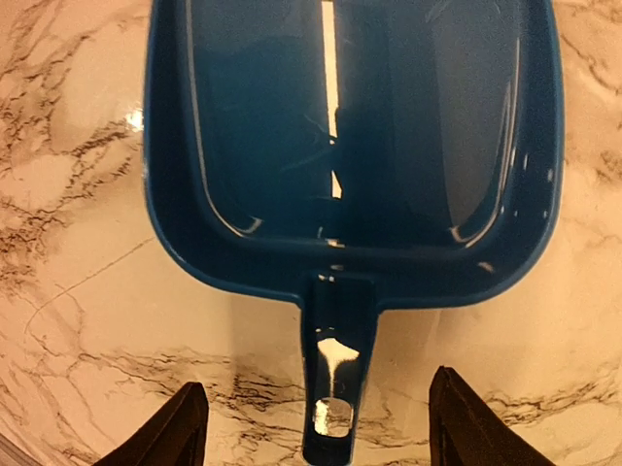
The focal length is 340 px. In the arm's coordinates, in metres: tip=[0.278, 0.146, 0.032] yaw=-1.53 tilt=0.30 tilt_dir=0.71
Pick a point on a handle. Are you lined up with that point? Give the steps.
Handle: at (340, 313)
Going straight down, the gripper lands at: (318, 359)
Gap right in the image ≈ 0.007 m
Gap up in the image ≈ 0.022 m
Image right, in the arm's axes = (cos(yaw), sin(yaw)) = (cos(-1.53), sin(-1.53)) = (0.041, -0.999)
Image up, in the arm's axes = (-sin(yaw), cos(yaw)) = (0.999, 0.041)
Move = gap right × image right + gap up × image up = 0.007 × (0.041, -0.999) + 0.022 × (0.999, 0.041) = (0.022, -0.006) m
New position = tip + move = (0.278, 0.146) + (0.022, -0.006) = (0.300, 0.140) m
Distance to move = √(0.022² + (-0.006)²) = 0.023 m
Lined up (within 0.02 m)? 0.023 ≥ 0.02, so no
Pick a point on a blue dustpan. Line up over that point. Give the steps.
Blue dustpan: at (353, 155)
Going straight down, the gripper lands at: (318, 359)
Gap right in the image ≈ 0.010 m
Gap up in the image ≈ 0.072 m
Image right, in the arm's axes = (cos(yaw), sin(yaw)) = (cos(-1.53), sin(-1.53)) = (0.041, -0.999)
Image up, in the arm's axes = (-sin(yaw), cos(yaw)) = (0.999, 0.041)
Move = gap right × image right + gap up × image up = 0.010 × (0.041, -0.999) + 0.072 × (0.999, 0.041) = (0.072, -0.007) m
New position = tip + move = (0.278, 0.146) + (0.072, -0.007) = (0.350, 0.139) m
Distance to move = √(0.072² + (-0.007)²) = 0.072 m
Lined up already (within 0.02 m)? 0.072 ≥ 0.02, so no
